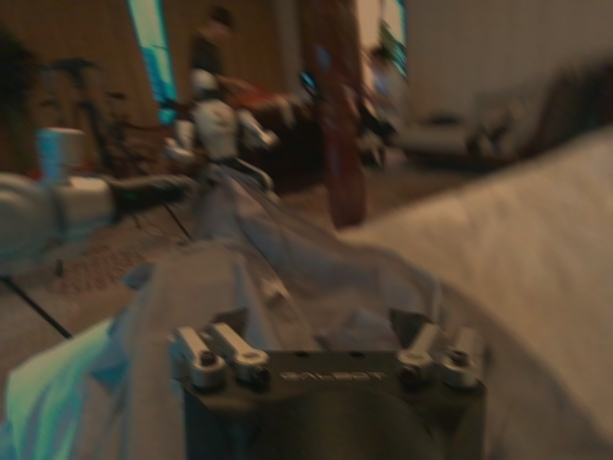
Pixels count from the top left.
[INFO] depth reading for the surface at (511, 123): 2.9 meters
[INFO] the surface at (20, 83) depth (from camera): 3.6 meters
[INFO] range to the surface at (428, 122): 4.1 meters
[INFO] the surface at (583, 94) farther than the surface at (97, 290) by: 0.6 meters
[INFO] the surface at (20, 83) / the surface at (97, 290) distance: 2.8 meters
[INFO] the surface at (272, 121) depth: 3.2 meters
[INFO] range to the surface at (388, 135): 3.8 meters
